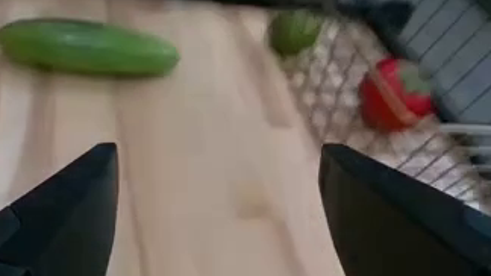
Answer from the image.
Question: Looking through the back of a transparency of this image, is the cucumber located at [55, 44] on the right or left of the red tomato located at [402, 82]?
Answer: Right.

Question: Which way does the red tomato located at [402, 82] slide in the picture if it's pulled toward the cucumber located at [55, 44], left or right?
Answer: Left.

